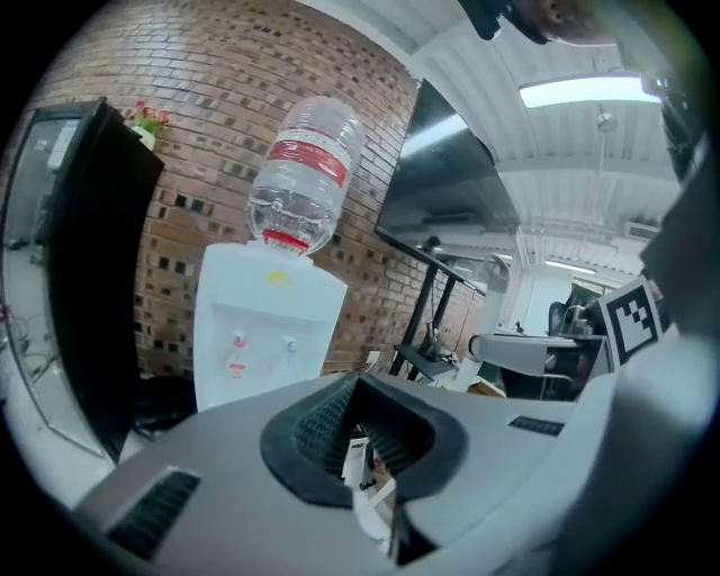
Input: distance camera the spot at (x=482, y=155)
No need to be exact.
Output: Its depth is about 26in.
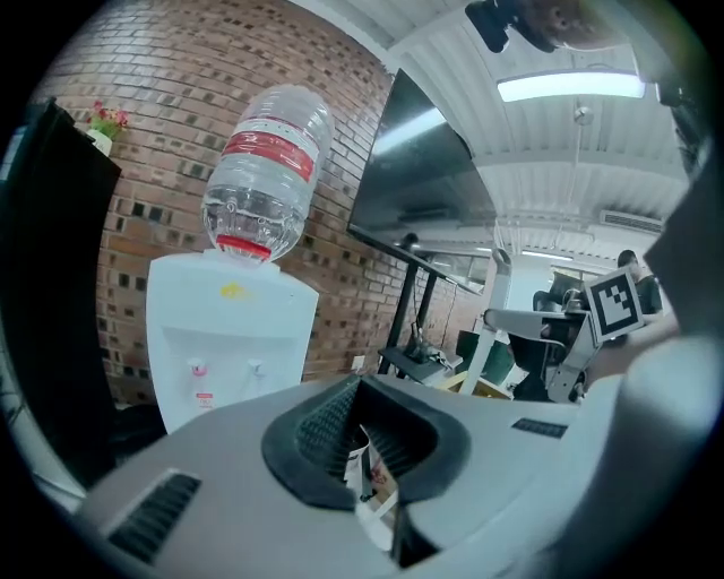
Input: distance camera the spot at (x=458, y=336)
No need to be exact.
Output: Its depth is about 70in.
